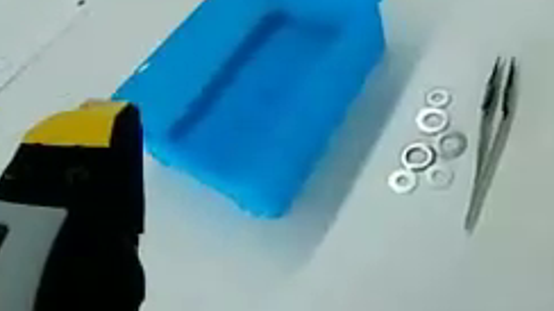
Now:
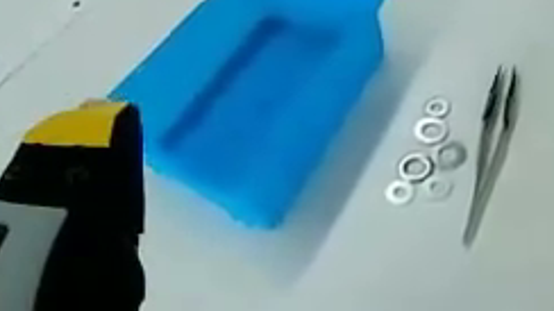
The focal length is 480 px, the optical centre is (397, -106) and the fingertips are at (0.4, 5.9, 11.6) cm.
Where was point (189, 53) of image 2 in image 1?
[195, 47]
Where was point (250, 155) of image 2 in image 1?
[257, 146]
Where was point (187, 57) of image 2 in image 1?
[193, 52]
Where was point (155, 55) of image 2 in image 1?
[161, 50]
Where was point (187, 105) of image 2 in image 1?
[194, 98]
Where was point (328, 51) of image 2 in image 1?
[329, 43]
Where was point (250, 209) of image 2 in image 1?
[257, 199]
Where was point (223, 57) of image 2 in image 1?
[229, 51]
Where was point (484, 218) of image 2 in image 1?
[484, 205]
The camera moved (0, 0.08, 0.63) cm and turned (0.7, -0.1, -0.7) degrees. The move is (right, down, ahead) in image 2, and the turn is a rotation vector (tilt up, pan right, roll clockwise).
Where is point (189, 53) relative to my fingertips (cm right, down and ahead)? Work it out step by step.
Match in image 1: (195, 47)
Lens distortion: too large to triangulate
Estimated depth ≈ 29.1 cm
Right of the camera ≈ -14.1 cm
Down from the camera ≈ 10.8 cm
Offset = (right, down, depth) − fingertips = (-14.1, 10.8, 29.1) − (0.4, 5.9, 11.6) = (-14.5, 4.9, 17.5) cm
Would closing now pinch that exact spot? no
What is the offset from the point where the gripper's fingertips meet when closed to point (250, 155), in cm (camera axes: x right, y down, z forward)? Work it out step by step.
Match in image 1: (257, 146)
Lens distortion: too large to triangulate
Estimated depth ≈ 24.6 cm
Right of the camera ≈ -8.7 cm
Down from the camera ≈ 15.6 cm
Offset = (right, down, depth) − fingertips = (-8.7, 15.6, 24.6) − (0.4, 5.9, 11.6) = (-9.1, 9.7, 13.0) cm
Would closing now pinch that exact spot? no
